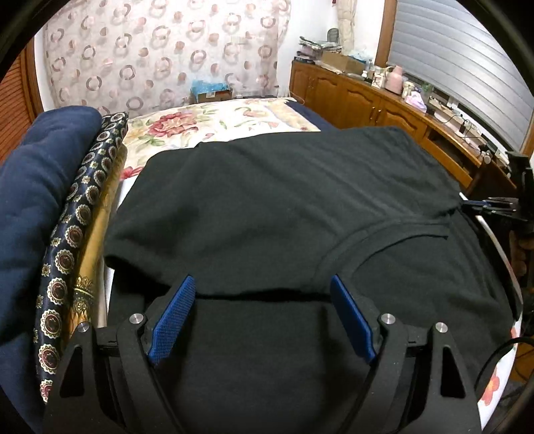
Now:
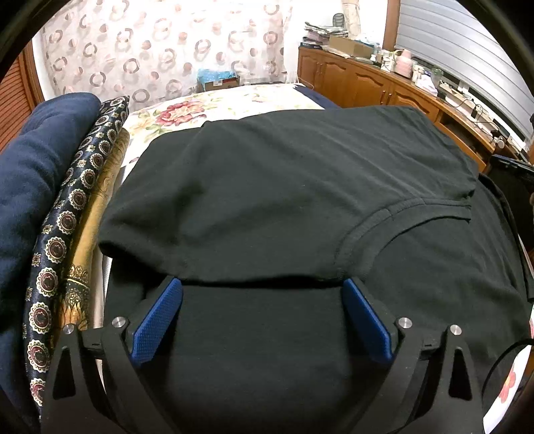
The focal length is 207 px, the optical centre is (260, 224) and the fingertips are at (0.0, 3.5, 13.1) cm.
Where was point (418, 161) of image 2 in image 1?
[400, 182]
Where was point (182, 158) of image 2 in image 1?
[179, 179]
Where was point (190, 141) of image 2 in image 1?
[186, 162]
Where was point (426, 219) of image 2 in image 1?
[403, 238]
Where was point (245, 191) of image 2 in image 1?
[238, 213]
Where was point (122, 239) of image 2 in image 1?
[126, 253]
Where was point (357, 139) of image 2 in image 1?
[342, 162]
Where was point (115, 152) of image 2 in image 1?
[115, 168]
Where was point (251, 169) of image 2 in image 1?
[245, 193]
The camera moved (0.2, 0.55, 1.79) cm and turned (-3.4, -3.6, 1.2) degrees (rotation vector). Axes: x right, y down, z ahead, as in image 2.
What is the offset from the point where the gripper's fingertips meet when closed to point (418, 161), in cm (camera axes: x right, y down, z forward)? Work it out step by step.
Match in image 1: (400, 182)
Lens distortion: too large to triangulate
Depth ~ 18.7 cm
Right of the camera ~ 19.1 cm
Down from the camera ~ -7.6 cm
From the fingertips = (right, down, depth) - fingertips = (19.1, -7.6, 18.7) - (0.0, 3.5, 13.1) = (19.1, -11.1, 5.6) cm
If I closed now, would that point be between the fingertips? no
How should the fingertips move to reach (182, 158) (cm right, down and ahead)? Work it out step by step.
Match in image 1: (179, 179)
Lens distortion: too large to triangulate
Depth ~ 15.4 cm
Right of the camera ~ -6.4 cm
Down from the camera ~ -5.4 cm
From the fingertips = (right, down, depth) - fingertips = (-6.4, -5.4, 15.4) - (0.0, 3.5, 13.1) = (-6.4, -8.9, 2.3) cm
If I closed now, would that point be between the fingertips? no
